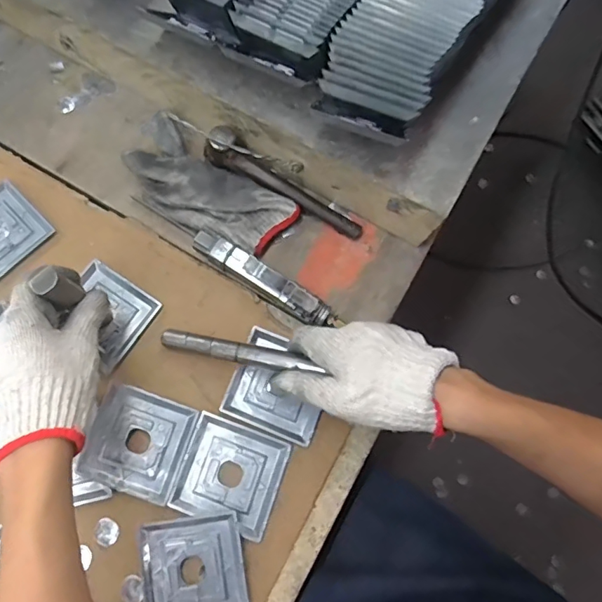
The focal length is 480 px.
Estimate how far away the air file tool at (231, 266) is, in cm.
48.3
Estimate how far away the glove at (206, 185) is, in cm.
51.9
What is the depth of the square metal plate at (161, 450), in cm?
44.9
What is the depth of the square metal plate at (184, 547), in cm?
41.9
